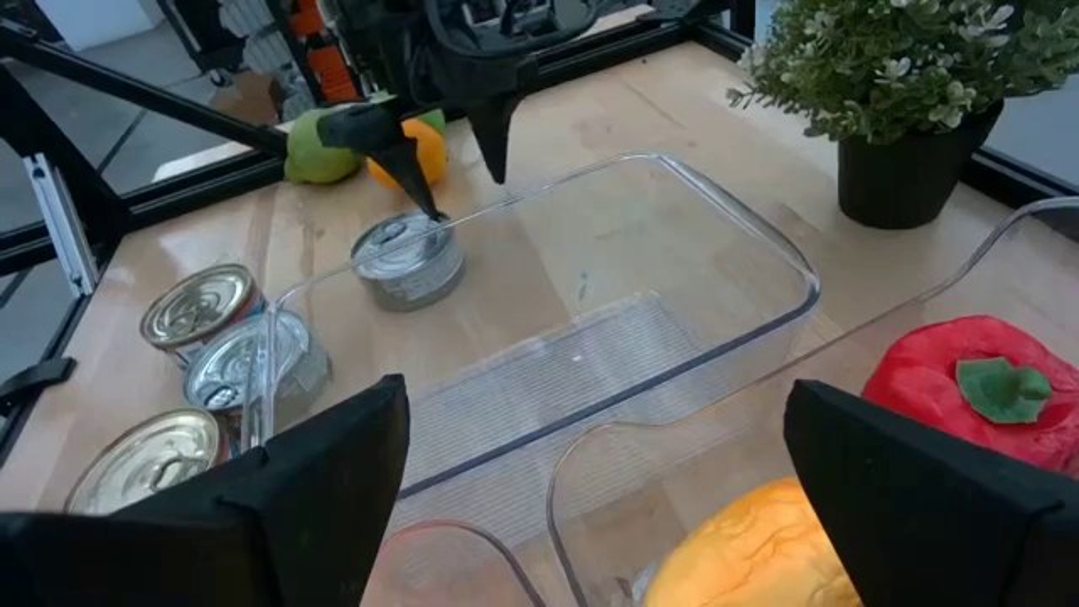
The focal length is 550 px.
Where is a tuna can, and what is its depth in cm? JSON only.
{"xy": [410, 275], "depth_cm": 41.1}
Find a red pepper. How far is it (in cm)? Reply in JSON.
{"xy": [912, 386], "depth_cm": 20.2}
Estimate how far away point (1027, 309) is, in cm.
30.6
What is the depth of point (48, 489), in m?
0.362
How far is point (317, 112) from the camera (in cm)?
58.2
